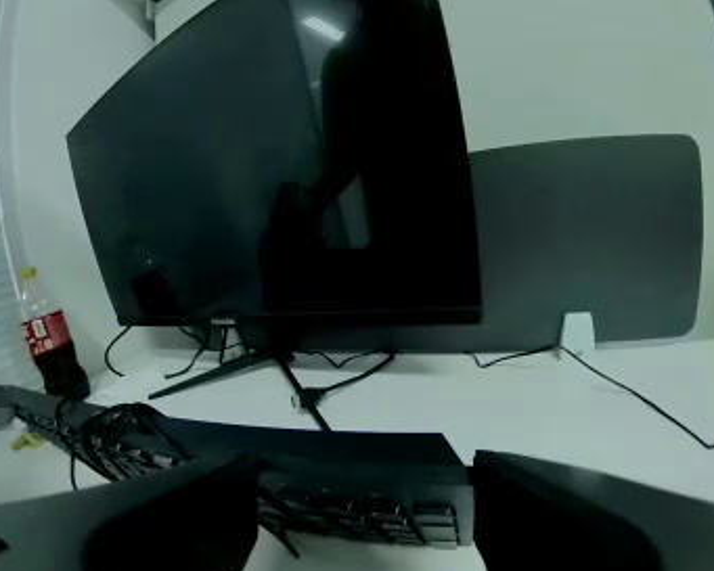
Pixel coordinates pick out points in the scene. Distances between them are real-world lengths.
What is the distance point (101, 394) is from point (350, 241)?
1.755ft

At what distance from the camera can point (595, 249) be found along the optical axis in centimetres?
30.4

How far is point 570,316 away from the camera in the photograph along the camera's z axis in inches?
13.04

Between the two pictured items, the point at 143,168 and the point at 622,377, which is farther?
the point at 143,168

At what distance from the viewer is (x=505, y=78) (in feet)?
1.416

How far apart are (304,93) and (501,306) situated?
12.38 inches

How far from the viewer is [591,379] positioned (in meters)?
0.288

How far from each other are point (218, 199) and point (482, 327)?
0.348m

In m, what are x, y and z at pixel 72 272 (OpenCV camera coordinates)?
(-0.637, -0.037, 0.576)

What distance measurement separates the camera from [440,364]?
396 mm

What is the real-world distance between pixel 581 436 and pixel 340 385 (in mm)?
267

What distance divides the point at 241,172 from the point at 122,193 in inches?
9.53

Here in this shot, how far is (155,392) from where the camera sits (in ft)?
1.411

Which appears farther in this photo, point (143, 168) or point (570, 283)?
point (143, 168)

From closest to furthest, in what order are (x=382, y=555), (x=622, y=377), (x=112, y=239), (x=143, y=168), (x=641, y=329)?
(x=382, y=555)
(x=622, y=377)
(x=641, y=329)
(x=143, y=168)
(x=112, y=239)

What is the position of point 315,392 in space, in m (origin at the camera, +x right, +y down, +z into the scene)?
(-0.046, 0.115, 0.331)

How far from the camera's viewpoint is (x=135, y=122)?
13.58 inches

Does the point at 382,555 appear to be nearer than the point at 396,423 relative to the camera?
Yes

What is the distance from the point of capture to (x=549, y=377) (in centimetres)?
31.4

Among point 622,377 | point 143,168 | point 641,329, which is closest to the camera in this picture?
point 622,377

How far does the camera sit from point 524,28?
395 millimetres

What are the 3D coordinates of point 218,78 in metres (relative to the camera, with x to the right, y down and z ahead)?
(-0.140, -0.213, 0.281)

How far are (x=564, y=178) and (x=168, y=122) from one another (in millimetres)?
448
